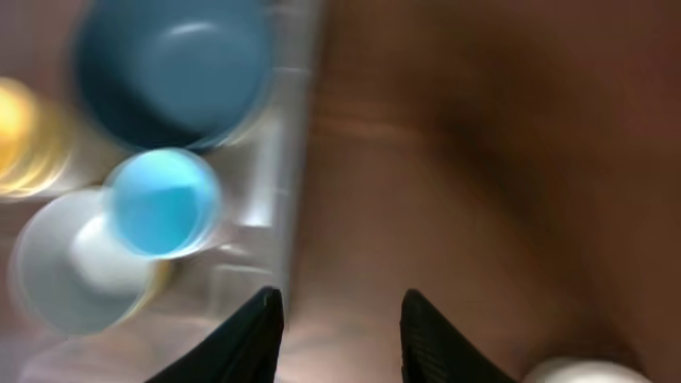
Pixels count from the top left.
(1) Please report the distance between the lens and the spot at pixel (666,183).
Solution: About 330 millimetres from the camera.
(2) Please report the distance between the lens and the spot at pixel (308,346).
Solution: About 326 millimetres from the camera.
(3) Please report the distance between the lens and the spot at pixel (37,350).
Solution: About 338 millimetres from the camera.
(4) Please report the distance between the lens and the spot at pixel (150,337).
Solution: About 334 millimetres from the camera.
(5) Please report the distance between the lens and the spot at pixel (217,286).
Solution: About 339 millimetres from the camera.
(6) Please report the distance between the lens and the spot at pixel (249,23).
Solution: About 317 millimetres from the camera.
